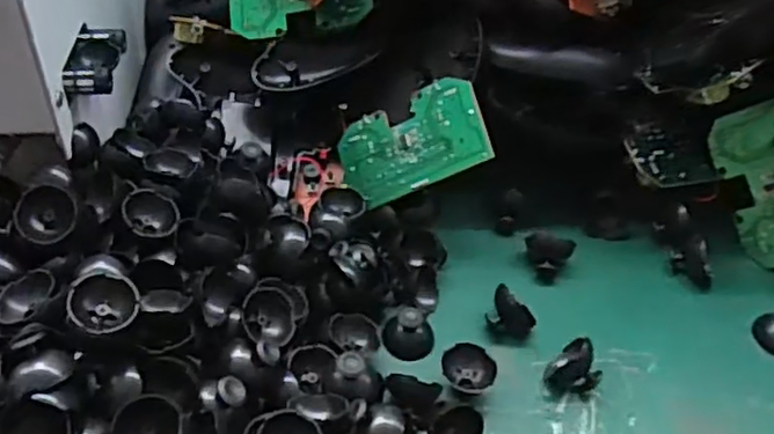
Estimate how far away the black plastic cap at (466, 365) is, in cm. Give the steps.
Edges: (441, 367), (497, 367)
Physical size ≈ 2.7 cm
Size in pixels = 497 - 441 = 56 px
Focal length ≈ 740 px
Distance from the camera = focal length · physical size / size in pixels = 740 · 2.7 / 56 = 35.7 cm
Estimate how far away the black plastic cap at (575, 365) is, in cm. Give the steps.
Edges: (581, 336), (581, 395)
Physical size ≈ 2.9 cm
Size in pixels = 395 - 336 = 59 px
Distance from the camera = focal length · physical size / size in pixels = 740 · 2.9 / 59 = 36.4 cm
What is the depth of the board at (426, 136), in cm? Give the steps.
Edges: (342, 170), (481, 112)
Physical size ≈ 8.7 cm
Size in pixels = √((481 - 342)² + (170 - 112)²) = 151 px
Distance from the camera = focal length · physical size / size in pixels = 740 · 8.7 / 151 = 42.6 cm
